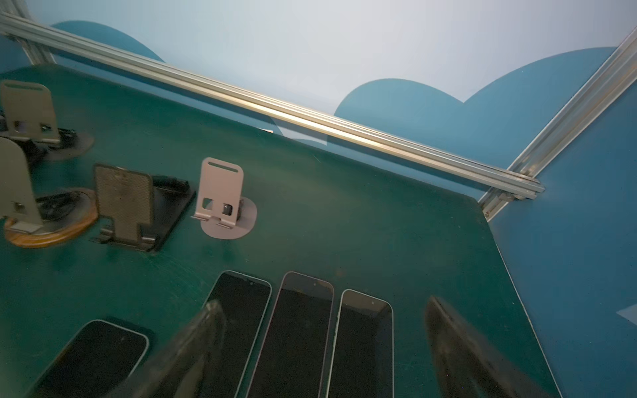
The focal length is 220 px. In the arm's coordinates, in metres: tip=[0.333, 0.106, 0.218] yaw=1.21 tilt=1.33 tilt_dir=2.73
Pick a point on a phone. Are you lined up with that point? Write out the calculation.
Phone: at (288, 370)
Where the gripper would land if lowered vertically: (277, 397)
Offset right in the picture ≈ 0.009 m
Offset up in the picture ≈ 0.019 m
Picture right, in the arm's axes = (cos(yaw), sin(yaw)) = (cos(1.21), sin(1.21)) = (0.353, 0.936)
Picture up, in the arm's axes = (-sin(yaw), cos(yaw)) = (-0.936, 0.353)
Move = offset right × picture right + offset up × picture up = 0.009 × (0.353, 0.936) + 0.019 × (-0.936, 0.353) = (-0.015, 0.015) m
Target = tip + move = (0.333, 0.106) + (-0.015, 0.015) = (0.318, 0.121) m
Distance to move = √((-0.015)² + 0.015²) = 0.021 m
Lined up (within 0.02 m)? 0.021 ≥ 0.02, so no
